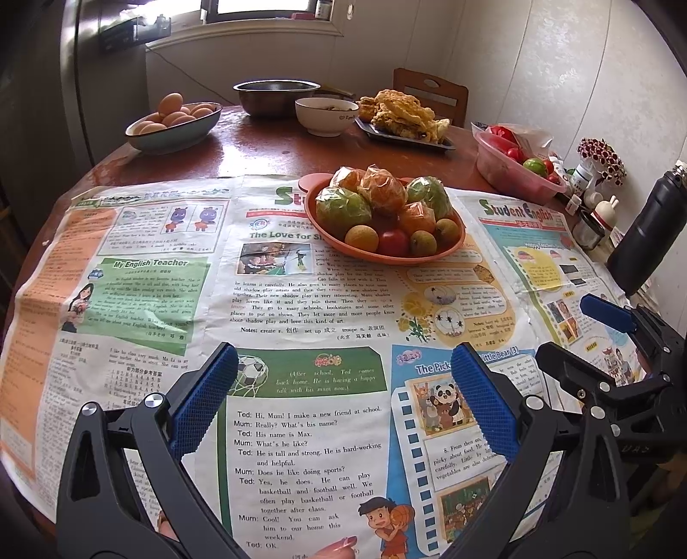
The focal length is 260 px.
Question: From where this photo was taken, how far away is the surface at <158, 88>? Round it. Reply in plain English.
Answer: 74 cm.

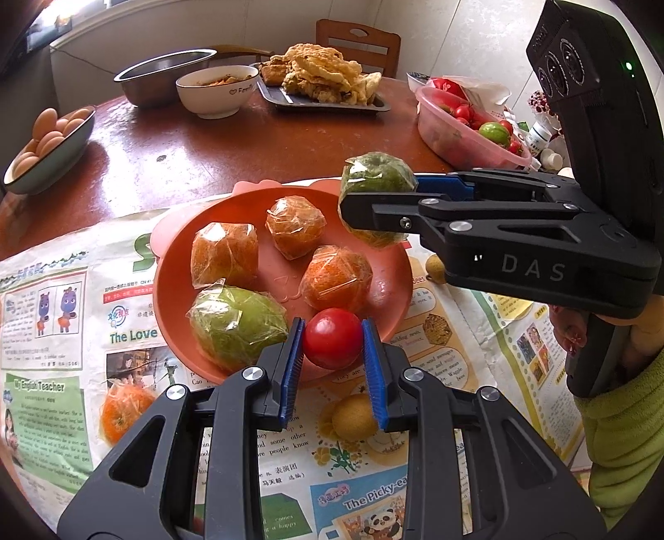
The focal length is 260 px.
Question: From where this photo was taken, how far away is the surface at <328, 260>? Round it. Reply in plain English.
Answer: 14 cm.

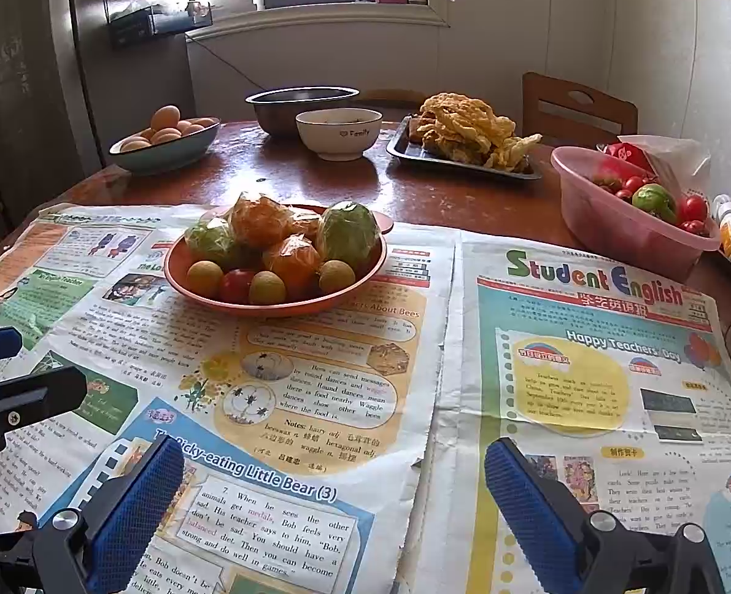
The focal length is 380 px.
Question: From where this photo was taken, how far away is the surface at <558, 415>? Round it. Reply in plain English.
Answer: 18 cm.

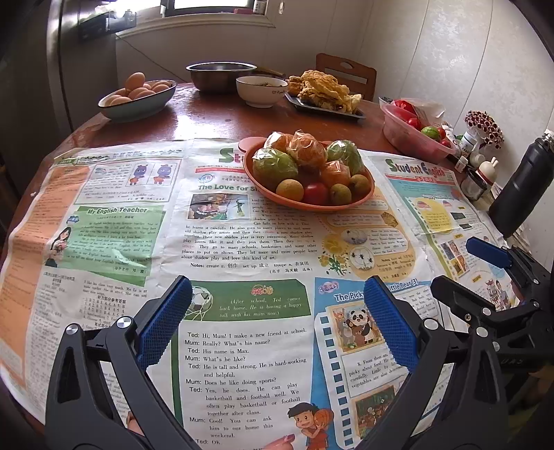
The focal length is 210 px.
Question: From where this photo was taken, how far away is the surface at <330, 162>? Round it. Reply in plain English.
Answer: 23 cm.

